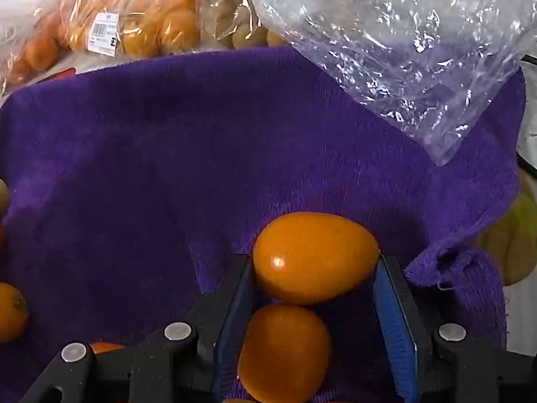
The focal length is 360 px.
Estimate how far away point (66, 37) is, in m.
0.29
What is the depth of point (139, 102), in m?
0.20
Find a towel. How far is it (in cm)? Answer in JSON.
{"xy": [139, 173], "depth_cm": 18.1}
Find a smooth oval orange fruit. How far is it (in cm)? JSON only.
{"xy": [309, 256], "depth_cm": 10.8}
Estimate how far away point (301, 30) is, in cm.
16.5
